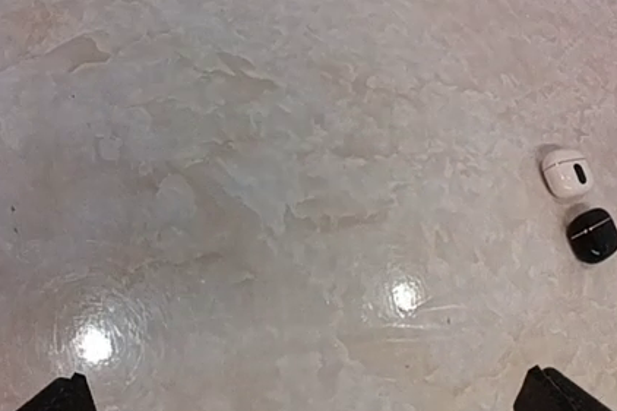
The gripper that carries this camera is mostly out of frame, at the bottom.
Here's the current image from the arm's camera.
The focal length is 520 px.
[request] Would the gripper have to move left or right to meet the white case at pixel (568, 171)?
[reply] Right.
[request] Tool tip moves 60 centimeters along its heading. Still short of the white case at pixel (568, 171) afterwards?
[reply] No.
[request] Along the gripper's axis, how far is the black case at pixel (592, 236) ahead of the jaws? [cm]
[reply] 24.4 centimeters.
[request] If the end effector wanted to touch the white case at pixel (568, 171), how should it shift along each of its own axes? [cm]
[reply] 22.9 centimeters to the right, then 10.2 centimeters down, then 28.8 centimeters forward.
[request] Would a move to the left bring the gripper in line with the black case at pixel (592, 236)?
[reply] No.
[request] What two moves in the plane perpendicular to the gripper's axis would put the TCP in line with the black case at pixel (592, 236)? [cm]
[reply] 24.3 centimeters to the right, then 14.0 centimeters down.
